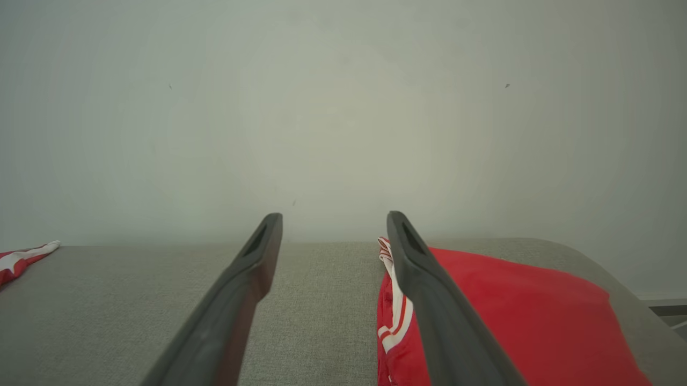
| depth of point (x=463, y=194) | 47.1 cm |
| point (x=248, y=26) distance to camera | 39.0 cm |
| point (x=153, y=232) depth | 57.5 cm |
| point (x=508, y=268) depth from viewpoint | 26.7 cm |
